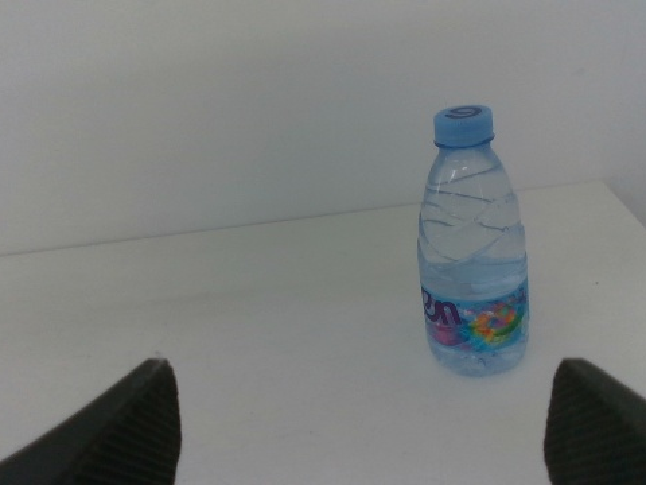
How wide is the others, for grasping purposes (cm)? The others is approximately 6.1 cm in width.
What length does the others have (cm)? The longest visible dimension of the others is 16.0 cm.
